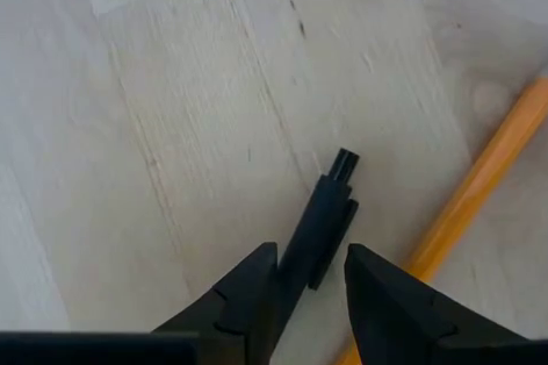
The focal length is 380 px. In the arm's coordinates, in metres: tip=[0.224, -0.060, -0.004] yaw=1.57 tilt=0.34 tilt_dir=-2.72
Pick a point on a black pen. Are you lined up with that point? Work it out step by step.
Black pen: at (324, 222)
Spot straight below the gripper: (313, 262)
Offset right in the image ≈ 0.003 m
Offset up in the image ≈ 0.011 m
Image right, in the arm's axes = (cos(yaw), sin(yaw)) = (cos(1.57), sin(1.57)) = (0.001, 1.000)
Image up, in the arm's axes = (-sin(yaw), cos(yaw)) = (-1.000, 0.001)
Move = offset right × image right + offset up × image up = 0.003 × (0.001, 1.000) + 0.011 × (-1.000, 0.001) = (-0.011, 0.003) m
Target = tip + move = (0.224, -0.060) + (-0.011, 0.003) = (0.213, -0.057) m
Length of the move = √((-0.011)² + 0.003²) = 0.011 m
Lined up (within 0.02 m)? 0.011 < 0.02, so yes
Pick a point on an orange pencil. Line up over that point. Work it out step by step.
Orange pencil: at (461, 206)
Spot straight below the gripper: (313, 262)
Offset right in the image ≈ 0.041 m
Offset up in the image ≈ 0.016 m
Image right, in the arm's axes = (cos(yaw), sin(yaw)) = (cos(1.57), sin(1.57)) = (0.001, 1.000)
Image up, in the arm's axes = (-sin(yaw), cos(yaw)) = (-1.000, 0.001)
Move = offset right × image right + offset up × image up = 0.041 × (0.001, 1.000) + 0.016 × (-1.000, 0.001) = (-0.016, 0.041) m
Target = tip + move = (0.224, -0.060) + (-0.016, 0.041) = (0.208, -0.019) m
Length of the move = √((-0.016)² + 0.041²) = 0.044 m
Lined up to begin with (within 0.02 m)? 0.044 ≥ 0.02, so no
